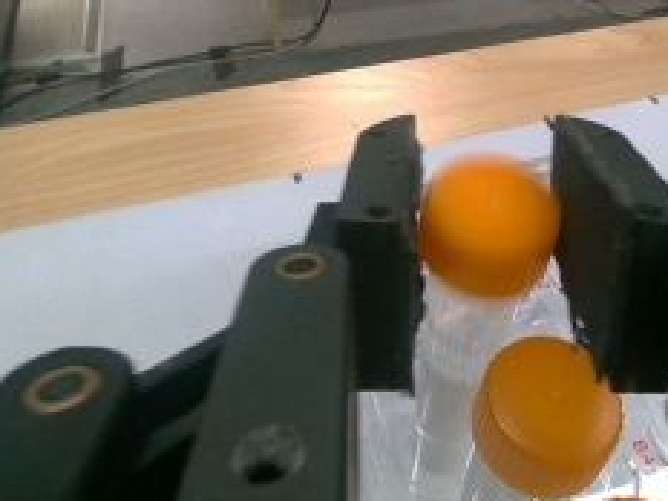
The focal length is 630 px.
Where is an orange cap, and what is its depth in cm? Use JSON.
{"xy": [545, 413], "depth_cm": 7.7}
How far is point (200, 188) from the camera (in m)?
0.311
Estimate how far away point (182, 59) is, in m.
1.545
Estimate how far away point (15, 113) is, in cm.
136.1
